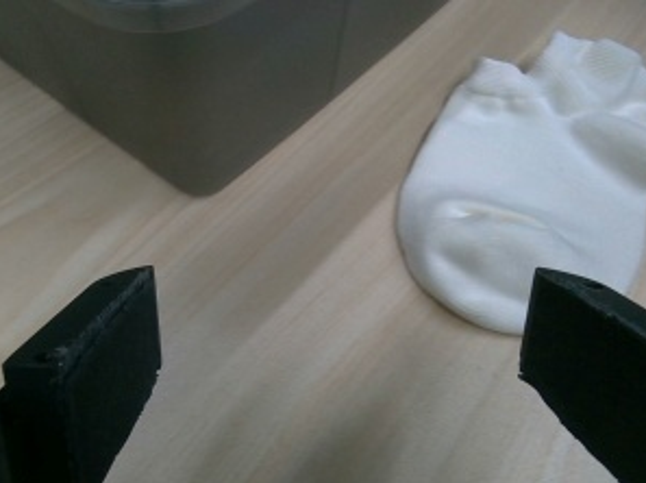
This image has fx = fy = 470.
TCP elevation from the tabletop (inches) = 1.4
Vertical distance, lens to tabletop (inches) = 5.5
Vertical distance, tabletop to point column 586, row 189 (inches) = 0.0
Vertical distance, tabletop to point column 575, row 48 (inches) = 0.6
